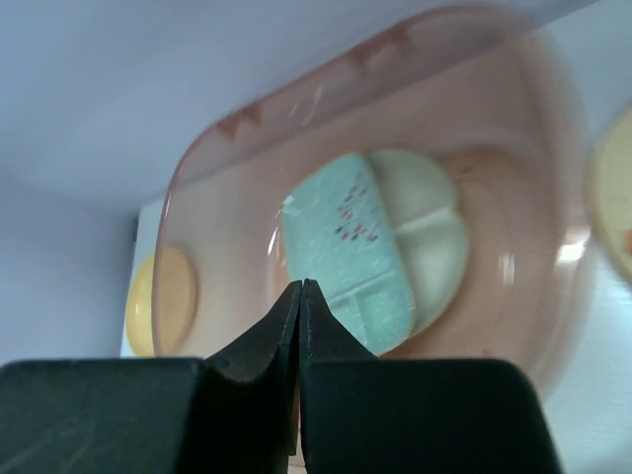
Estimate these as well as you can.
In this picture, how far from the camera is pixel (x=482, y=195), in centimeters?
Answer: 38.3
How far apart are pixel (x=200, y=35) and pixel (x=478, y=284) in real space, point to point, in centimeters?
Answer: 37.8
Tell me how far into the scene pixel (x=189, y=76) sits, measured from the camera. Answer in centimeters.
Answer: 46.6
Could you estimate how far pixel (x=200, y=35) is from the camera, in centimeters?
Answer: 40.6
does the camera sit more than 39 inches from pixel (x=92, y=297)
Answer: No.
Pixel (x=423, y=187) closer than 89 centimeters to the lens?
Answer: Yes.
